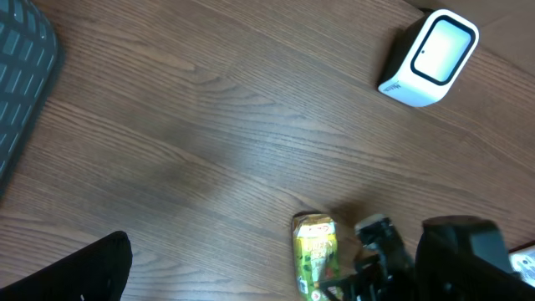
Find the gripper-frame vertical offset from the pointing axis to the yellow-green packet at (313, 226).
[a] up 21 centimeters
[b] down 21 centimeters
b
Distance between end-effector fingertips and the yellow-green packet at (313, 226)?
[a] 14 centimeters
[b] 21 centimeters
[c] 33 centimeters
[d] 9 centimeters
c
